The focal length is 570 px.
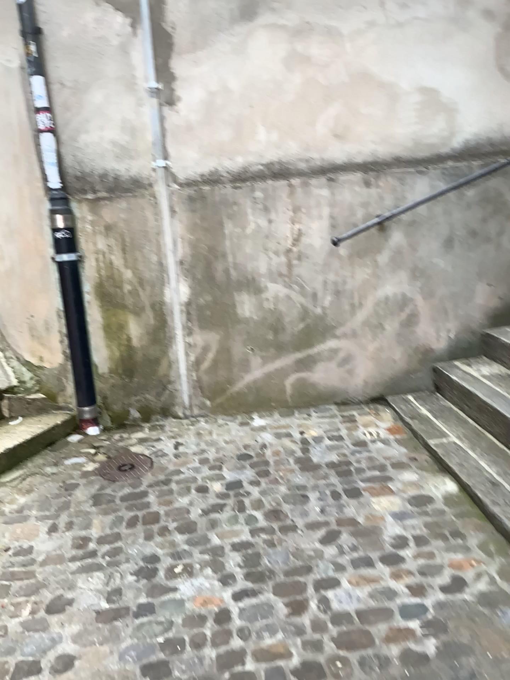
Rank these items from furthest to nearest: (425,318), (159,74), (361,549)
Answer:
1. (425,318)
2. (159,74)
3. (361,549)

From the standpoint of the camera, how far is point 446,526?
7.04 feet

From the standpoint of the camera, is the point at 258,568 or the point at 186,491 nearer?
the point at 258,568

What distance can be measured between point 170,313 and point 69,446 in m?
0.89

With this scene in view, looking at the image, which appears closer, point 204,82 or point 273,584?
point 273,584

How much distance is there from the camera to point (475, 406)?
2.80m

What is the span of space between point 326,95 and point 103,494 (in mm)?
2332

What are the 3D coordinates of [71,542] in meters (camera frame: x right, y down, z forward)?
(-0.71, 0.81, 2.19)

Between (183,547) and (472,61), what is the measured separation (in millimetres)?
2886

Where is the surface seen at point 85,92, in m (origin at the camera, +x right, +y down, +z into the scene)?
(-0.89, -1.27, 2.99)

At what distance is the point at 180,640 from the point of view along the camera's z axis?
1.72 meters

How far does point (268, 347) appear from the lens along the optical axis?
128 inches

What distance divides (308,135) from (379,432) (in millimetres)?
1639

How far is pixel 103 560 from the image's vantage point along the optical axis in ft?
6.86

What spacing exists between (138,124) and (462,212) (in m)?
1.85

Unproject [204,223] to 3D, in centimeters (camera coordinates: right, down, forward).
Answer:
(-27, -60, 311)

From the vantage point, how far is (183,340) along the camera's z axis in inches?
126

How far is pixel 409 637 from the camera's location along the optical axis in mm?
1674

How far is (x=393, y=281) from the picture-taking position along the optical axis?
10.6 ft

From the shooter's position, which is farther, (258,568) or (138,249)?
(138,249)

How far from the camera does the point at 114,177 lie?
3.05 m

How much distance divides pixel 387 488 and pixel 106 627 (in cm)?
123

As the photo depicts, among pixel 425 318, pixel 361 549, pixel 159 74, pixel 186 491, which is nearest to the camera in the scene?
pixel 361 549
